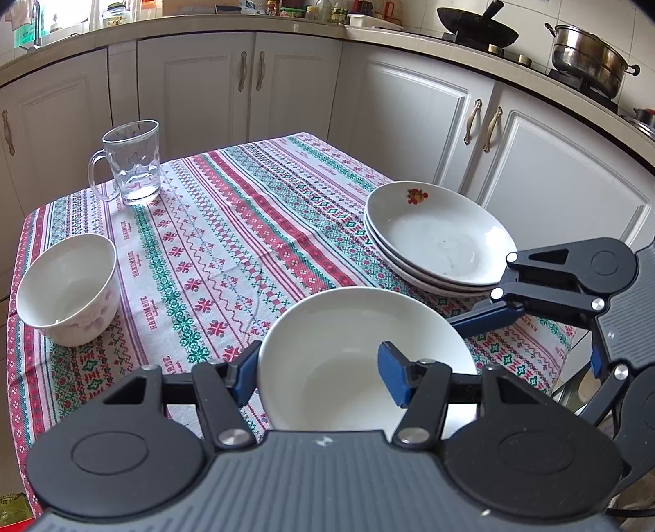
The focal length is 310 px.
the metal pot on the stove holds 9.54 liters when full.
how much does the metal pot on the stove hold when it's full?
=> 9.54 liters
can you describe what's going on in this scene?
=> a two-armed gripper with blue-tipped fingers is reaching over a kitchen table covered with a colorful cloth. there are bowls, a stack of dishes and a mug on the table. behind it are pale cabinets and a counter with a pan and a pot on the stove.
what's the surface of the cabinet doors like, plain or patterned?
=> plain with raised panels
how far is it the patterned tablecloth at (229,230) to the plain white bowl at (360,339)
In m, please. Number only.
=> 0.217
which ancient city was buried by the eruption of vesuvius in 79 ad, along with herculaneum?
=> pompeii
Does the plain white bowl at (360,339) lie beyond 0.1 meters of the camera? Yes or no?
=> yes
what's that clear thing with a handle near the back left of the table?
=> it's a clear glass mug.
